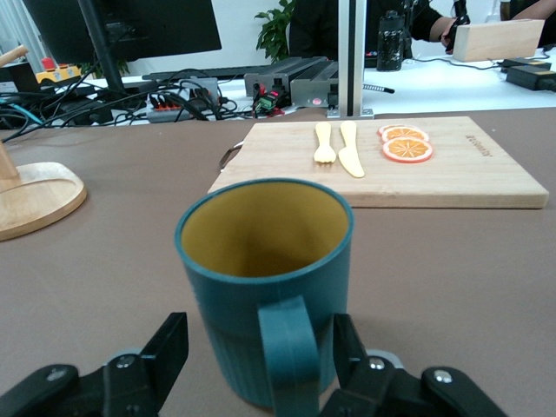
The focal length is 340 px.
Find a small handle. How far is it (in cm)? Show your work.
Pixel: (292, 360)
Edge pixels: (266, 364), (318, 354)
Size in pixels = √((318 − 266)² + (364 − 354)²) = 53 px
Real size ≈ 1.8 cm
Depth = focal length × real size ÷ size in pixels = 340 × 1.8 ÷ 53 = 11.5 cm
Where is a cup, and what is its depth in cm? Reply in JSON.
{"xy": [263, 243], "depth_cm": 21.1}
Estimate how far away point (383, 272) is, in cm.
25.8
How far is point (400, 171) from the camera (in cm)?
36.4
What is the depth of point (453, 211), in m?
0.319
